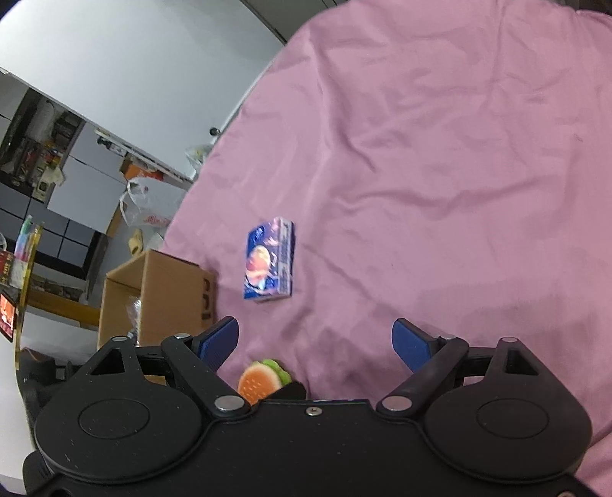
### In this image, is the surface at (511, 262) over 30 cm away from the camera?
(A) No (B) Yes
A

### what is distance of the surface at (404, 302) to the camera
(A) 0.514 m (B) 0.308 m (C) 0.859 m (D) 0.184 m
D

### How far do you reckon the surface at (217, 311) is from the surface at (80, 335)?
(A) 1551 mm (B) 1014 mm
A

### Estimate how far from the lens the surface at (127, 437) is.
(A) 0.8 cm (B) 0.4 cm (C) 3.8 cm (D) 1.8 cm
C

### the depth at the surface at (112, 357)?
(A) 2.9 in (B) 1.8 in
A

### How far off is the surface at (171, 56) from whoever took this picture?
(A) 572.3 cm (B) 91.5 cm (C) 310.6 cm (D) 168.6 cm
B

